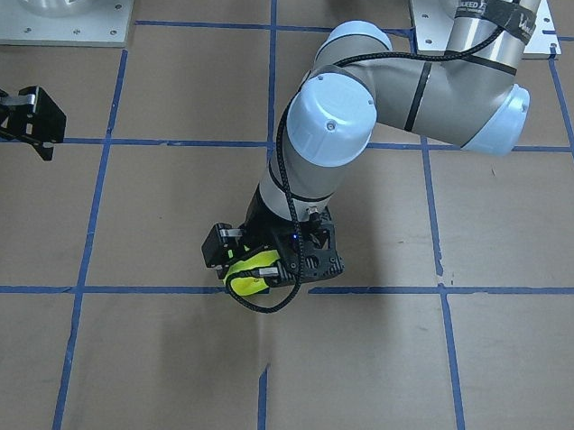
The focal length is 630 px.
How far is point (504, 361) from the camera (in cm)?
82.5
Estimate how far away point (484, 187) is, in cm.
95.2
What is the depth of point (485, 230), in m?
0.912
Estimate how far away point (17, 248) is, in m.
0.866
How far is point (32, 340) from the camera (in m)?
0.802
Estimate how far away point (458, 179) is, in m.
0.954
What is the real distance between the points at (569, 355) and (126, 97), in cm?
75.5
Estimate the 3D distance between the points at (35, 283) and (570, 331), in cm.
71.8
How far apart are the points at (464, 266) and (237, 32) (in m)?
0.551
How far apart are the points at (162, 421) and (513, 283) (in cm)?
49.8
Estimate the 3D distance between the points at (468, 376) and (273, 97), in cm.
51.6
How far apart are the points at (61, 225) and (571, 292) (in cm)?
71.9
